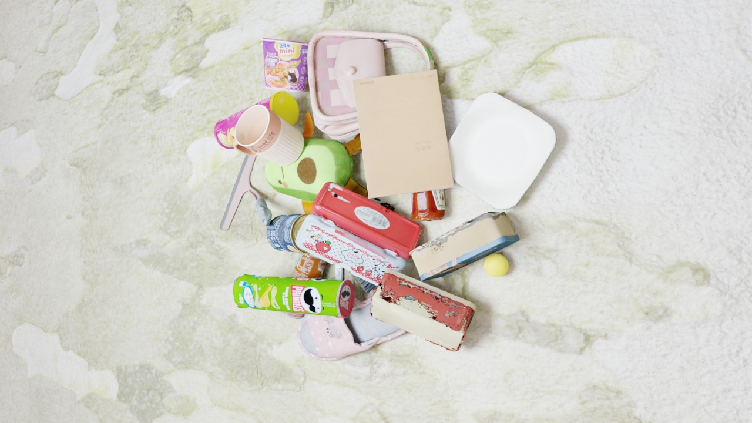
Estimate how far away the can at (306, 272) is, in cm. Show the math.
Edges: (315, 257), (289, 316)
Physical size across the line of sight ≈ 13.0 cm
Apparent size = √((315 - 289)² + (316 - 257)²) = 64 px
Focal length ≈ 540 px
Depth = focal length × physical size / apparent size = 540 × 13.0 / 64 = 109.7 cm
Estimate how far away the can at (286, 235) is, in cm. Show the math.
Edges: (270, 245), (307, 215)
Physical size across the line of sight ≈ 9.2 cm
Apparent size = √((307 - 270)² + (245 - 215)²) = 48 px
Depth = focal length × physical size / apparent size = 540 × 9.2 / 48 = 103.5 cm
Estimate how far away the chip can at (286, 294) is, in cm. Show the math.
Edges: (232, 292), (355, 299)
Physical size across the line of sight ≈ 23.6 cm
Apparent size = √((355 - 232)² + (299 - 292)²) = 123 px
Depth = focal length × physical size / apparent size = 540 × 23.6 / 123 = 103.6 cm
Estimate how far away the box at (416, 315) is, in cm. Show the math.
Edges: (376, 289), (467, 329)
Physical size across the line of sight ≈ 17.0 cm
Apparent size = √((467 - 376)² + (329 - 289)²) = 99 px
Depth = focal length × physical size / apparent size = 540 × 17.0 / 99 = 92.7 cm
